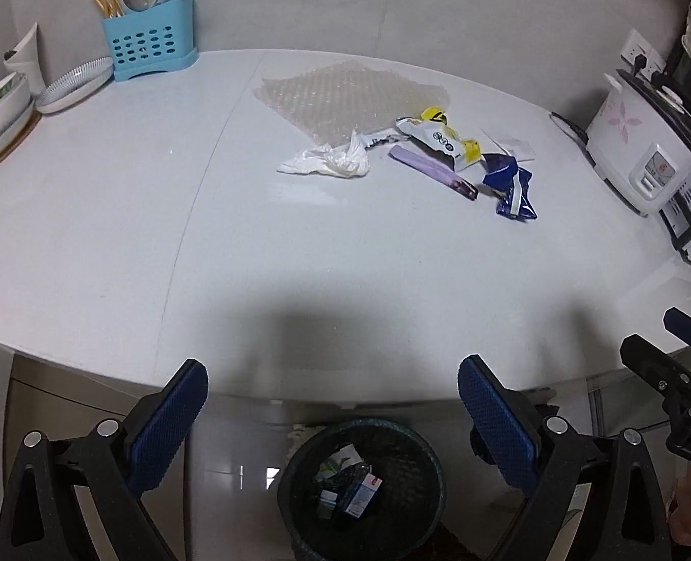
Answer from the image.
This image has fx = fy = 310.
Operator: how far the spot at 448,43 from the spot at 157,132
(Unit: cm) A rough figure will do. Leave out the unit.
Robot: 50
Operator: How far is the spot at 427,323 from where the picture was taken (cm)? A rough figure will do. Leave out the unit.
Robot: 22
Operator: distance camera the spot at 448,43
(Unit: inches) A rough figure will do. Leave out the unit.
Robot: 17
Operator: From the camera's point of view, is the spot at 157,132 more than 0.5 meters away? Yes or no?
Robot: No
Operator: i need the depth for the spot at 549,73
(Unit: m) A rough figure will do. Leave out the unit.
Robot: 0.43
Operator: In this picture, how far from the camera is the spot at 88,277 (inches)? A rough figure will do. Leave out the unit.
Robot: 8
